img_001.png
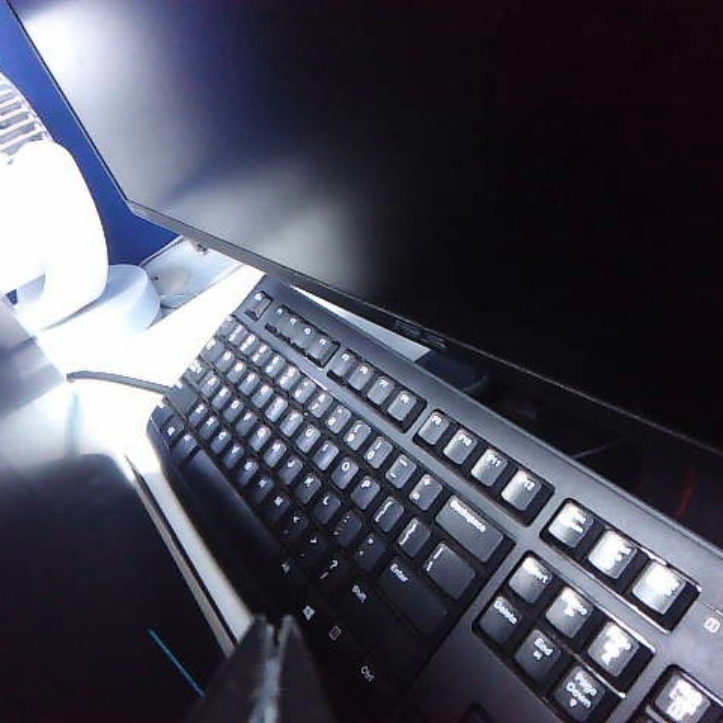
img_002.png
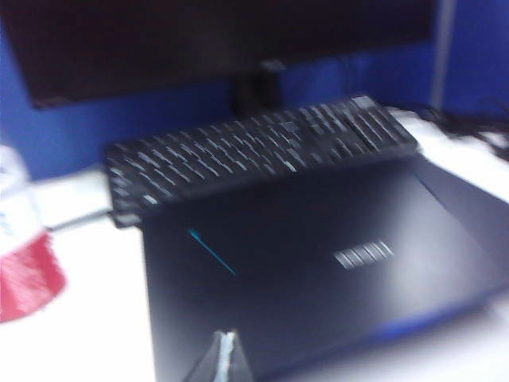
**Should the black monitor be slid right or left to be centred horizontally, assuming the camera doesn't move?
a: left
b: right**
b

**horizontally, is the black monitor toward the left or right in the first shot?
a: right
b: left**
a

